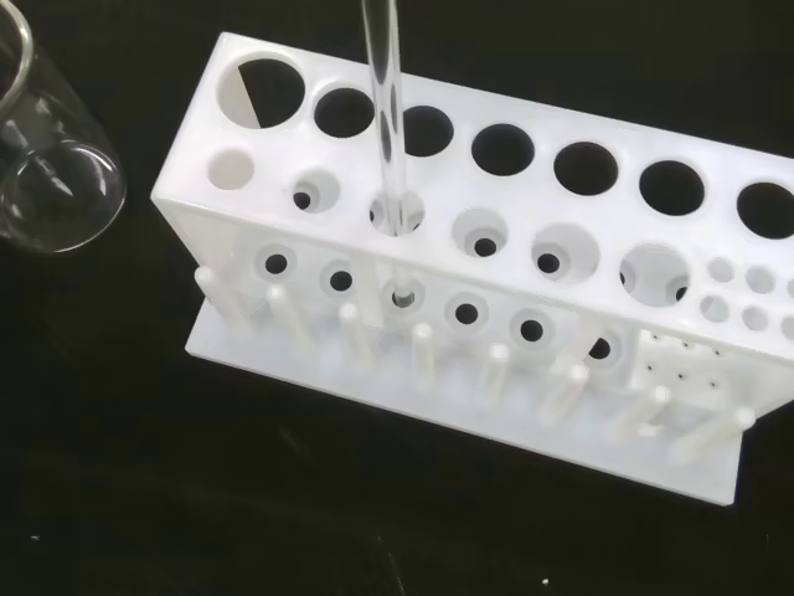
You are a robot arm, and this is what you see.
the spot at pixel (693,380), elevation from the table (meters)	0.016
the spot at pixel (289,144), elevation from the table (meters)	0.087
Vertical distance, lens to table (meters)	0.312
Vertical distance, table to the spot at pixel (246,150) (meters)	0.087
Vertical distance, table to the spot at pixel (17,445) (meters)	0.000
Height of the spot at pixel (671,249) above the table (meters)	0.086
